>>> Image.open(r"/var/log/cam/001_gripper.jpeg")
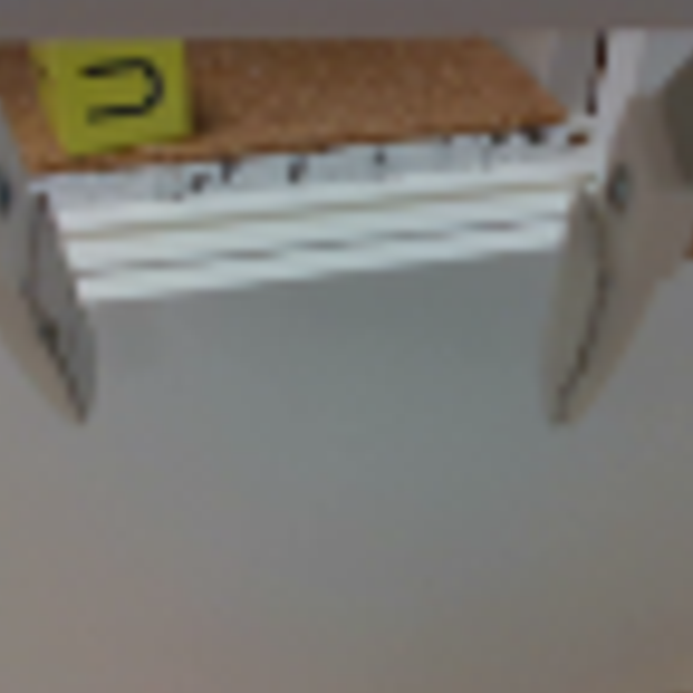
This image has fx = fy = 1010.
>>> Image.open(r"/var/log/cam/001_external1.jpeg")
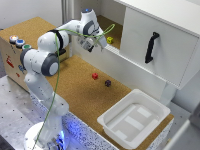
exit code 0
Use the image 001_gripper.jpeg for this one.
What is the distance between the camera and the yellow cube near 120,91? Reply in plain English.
The depth is 29.2 inches.
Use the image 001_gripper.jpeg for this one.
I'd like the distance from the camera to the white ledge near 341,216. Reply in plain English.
The depth is 9.9 inches.
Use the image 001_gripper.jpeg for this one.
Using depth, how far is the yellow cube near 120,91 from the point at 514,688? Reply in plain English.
Around 20.9 inches, point to point.
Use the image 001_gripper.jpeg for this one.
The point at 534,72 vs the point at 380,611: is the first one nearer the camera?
No
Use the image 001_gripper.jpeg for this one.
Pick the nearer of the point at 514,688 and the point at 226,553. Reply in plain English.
The point at 226,553 is closer to the camera.
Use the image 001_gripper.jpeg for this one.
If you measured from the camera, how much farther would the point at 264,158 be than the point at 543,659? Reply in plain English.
Depth difference is 16.9 inches.
